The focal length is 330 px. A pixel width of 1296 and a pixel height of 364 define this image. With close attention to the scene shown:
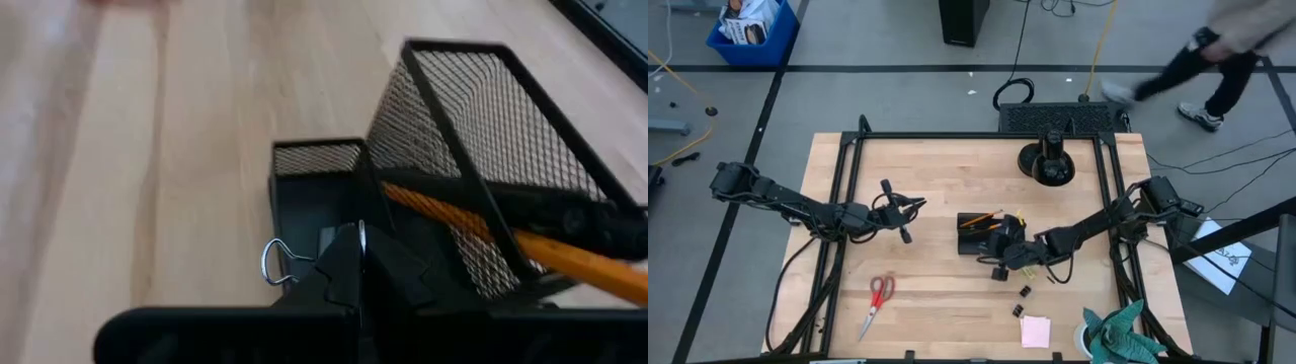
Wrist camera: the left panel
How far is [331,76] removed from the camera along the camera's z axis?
27.4cm

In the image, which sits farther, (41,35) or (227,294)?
(41,35)

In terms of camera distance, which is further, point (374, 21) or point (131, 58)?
point (374, 21)

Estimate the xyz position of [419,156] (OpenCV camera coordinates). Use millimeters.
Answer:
(39, -11, 137)

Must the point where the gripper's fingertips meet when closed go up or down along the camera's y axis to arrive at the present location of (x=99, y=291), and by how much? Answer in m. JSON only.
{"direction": "down", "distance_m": 0.033}

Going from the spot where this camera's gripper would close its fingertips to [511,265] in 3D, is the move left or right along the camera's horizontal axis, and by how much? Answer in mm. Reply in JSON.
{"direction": "right", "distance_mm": 43}

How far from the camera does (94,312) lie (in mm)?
149

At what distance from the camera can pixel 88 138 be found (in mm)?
197

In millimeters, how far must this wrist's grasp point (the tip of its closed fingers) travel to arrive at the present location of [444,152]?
47

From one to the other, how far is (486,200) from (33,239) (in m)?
0.205

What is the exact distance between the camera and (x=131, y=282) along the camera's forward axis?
0.159m

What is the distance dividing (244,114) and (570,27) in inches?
17.63

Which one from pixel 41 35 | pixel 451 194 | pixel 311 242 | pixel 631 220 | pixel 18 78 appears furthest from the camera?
pixel 41 35

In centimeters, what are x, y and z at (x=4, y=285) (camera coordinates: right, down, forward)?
(-14.6, 4.6, 14.8)

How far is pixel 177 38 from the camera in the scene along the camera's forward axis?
263 millimetres

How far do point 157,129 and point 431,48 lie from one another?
0.561 feet

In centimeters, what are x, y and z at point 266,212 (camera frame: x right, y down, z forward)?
(-3.5, 1.7, 19.3)

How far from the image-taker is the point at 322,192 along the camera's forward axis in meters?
0.207

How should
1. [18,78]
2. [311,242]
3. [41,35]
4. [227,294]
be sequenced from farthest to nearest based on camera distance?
[41,35] → [18,78] → [311,242] → [227,294]

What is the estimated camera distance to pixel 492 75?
14.5 cm

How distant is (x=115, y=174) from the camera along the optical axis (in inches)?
7.40

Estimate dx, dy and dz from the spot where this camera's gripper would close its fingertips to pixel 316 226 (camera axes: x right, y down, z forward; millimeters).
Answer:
(-16, 6, 83)

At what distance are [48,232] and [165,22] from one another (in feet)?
0.634

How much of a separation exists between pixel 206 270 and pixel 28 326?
7.5 cm

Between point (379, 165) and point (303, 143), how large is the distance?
0.150 feet

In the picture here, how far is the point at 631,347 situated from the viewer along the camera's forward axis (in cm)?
3.4
